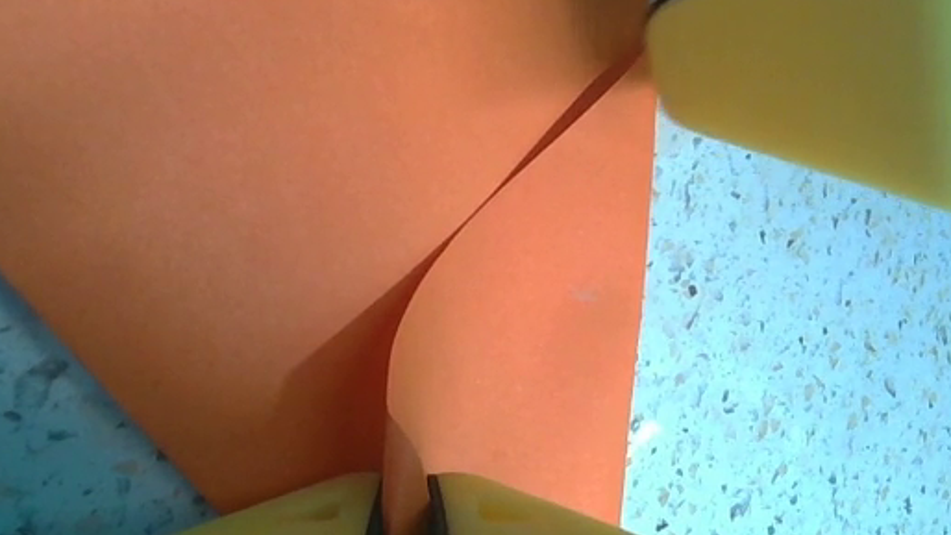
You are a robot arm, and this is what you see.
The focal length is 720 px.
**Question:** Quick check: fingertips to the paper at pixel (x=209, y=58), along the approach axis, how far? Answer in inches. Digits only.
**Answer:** 0.5

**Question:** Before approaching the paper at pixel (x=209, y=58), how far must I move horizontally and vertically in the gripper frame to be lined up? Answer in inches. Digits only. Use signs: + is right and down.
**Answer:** [-0.9, -2.2]

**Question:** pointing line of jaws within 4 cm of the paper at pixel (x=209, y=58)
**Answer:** No

